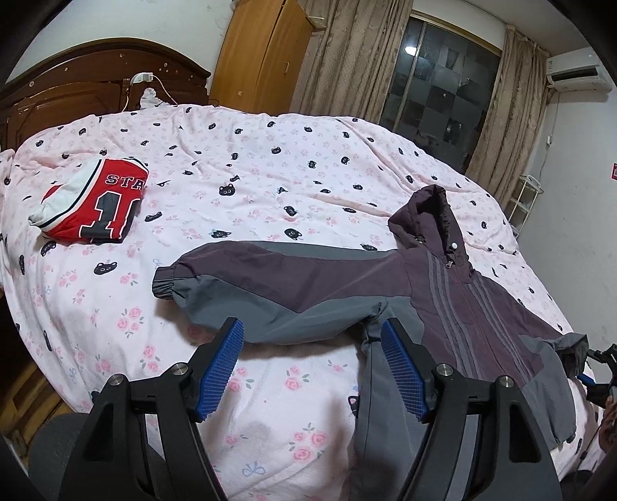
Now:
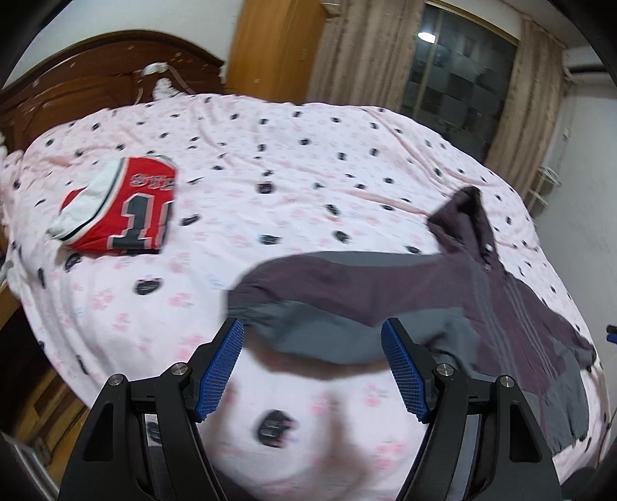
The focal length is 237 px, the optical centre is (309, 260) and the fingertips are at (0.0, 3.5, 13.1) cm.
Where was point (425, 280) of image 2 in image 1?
[370, 271]
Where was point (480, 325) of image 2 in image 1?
[432, 316]
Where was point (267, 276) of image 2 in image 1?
[195, 256]
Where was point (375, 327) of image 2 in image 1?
[302, 313]
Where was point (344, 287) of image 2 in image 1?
[275, 272]
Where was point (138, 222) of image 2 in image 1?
[107, 216]
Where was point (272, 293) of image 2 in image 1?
[194, 269]
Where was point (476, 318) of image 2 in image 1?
[427, 309]
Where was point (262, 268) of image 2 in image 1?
[196, 250]
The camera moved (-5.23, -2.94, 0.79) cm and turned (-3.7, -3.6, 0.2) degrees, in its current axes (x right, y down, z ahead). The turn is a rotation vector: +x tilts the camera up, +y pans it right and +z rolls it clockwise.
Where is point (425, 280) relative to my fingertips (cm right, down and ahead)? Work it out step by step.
Same point in image 1: (370, 271)
Lens distortion: too large to triangulate
Estimated depth ≈ 26.5 cm
Right of the camera ≈ 14.2 cm
Down from the camera ≈ 2.4 cm
From the fingertips = (right, down, depth) - fingertips = (14.2, 2.4, 26.5) - (0.0, 3.5, 13.1) = (14.2, -1.1, 13.4) cm
Is that point where the fingertips would close? no
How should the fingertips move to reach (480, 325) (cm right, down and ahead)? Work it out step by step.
Same point in image 1: (432, 316)
Lens distortion: too large to triangulate
Estimated depth ≈ 22.7 cm
Right of the camera ≈ 21.0 cm
Down from the camera ≈ 7.9 cm
From the fingertips = (right, down, depth) - fingertips = (21.0, 7.9, 22.7) - (0.0, 3.5, 13.1) = (21.0, 4.4, 9.6) cm
Is that point where the fingertips would close? no
